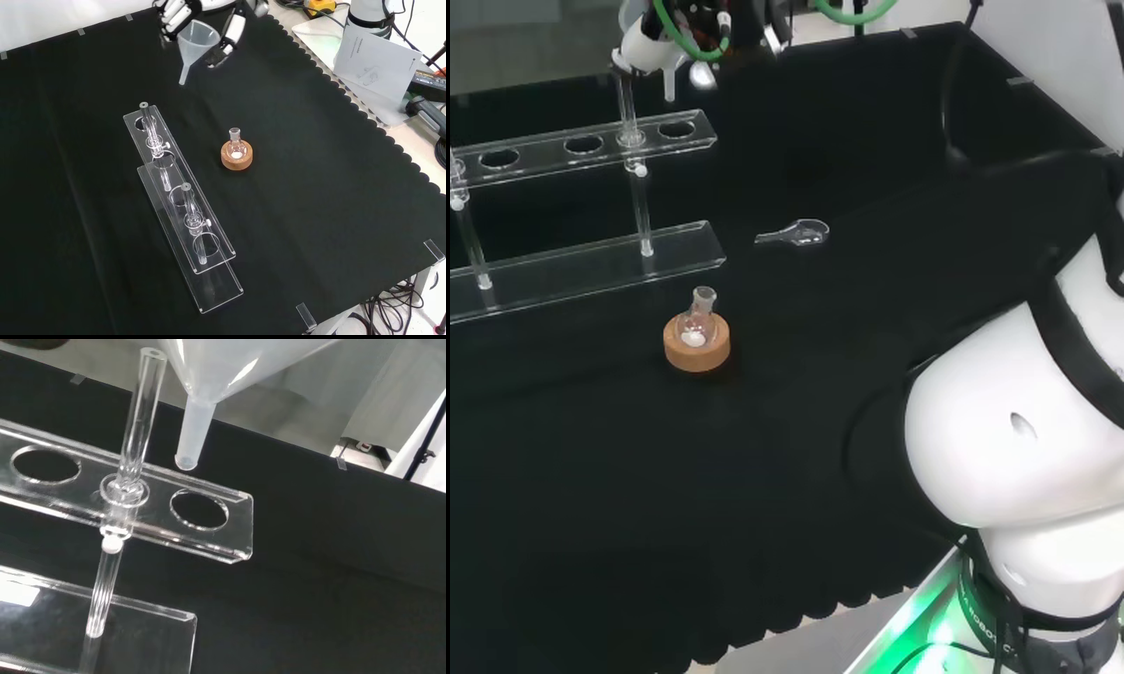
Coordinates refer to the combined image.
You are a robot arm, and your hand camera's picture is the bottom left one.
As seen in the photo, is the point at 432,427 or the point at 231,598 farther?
the point at 432,427

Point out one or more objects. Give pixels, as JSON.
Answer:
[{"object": "translucent white plastic funnel", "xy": [230, 368]}]

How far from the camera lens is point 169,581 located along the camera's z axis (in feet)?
1.648

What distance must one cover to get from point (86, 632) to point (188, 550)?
0.623 ft

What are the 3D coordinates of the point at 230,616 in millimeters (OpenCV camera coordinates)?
(7, 126, 491)

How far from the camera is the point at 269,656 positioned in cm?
46.7

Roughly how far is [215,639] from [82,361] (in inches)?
32.16

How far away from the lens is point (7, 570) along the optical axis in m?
0.445

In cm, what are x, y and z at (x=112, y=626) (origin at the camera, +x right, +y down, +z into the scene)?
(-11.3, 12.1, 43.2)

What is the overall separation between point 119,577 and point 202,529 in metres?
0.219

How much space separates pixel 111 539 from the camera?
1.010ft

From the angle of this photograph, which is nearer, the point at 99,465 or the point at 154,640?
the point at 99,465

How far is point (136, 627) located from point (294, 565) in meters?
0.248

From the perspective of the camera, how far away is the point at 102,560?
350 mm

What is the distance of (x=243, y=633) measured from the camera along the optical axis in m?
0.478

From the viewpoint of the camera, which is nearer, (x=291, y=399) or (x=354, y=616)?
(x=354, y=616)

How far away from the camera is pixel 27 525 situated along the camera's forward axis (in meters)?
0.499

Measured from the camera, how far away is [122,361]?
102.9 cm
